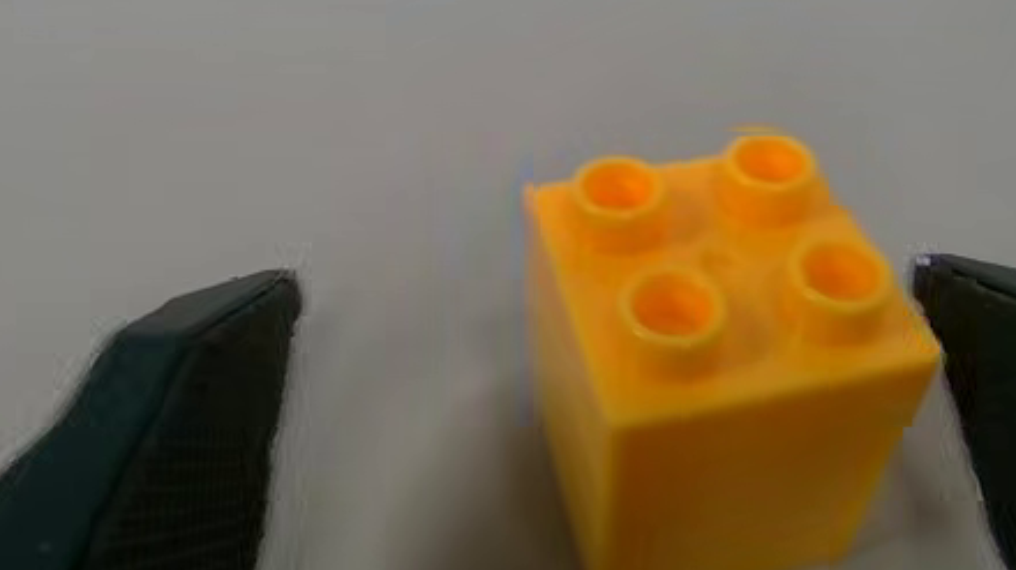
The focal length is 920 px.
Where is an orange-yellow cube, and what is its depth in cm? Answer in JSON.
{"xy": [735, 358], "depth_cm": 7.7}
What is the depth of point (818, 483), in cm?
8.6
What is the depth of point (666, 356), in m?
0.074
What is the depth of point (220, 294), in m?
0.088
